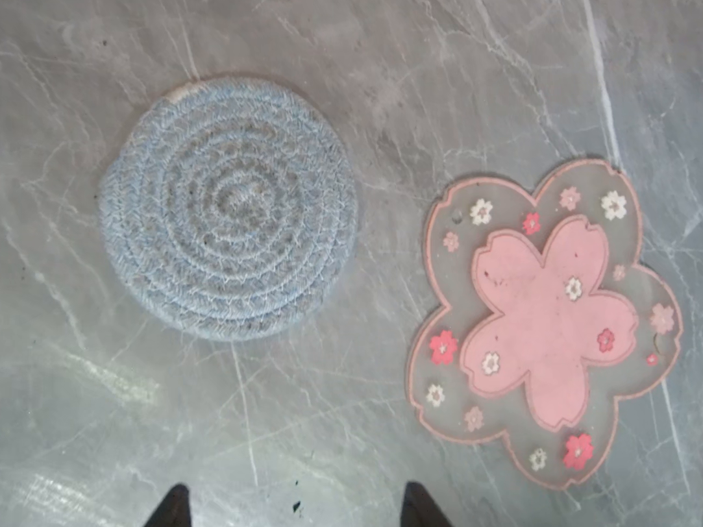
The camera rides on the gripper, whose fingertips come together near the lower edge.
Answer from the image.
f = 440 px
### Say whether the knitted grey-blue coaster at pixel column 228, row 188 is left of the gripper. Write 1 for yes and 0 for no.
1

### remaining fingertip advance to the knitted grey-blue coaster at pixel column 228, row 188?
0.121 m.

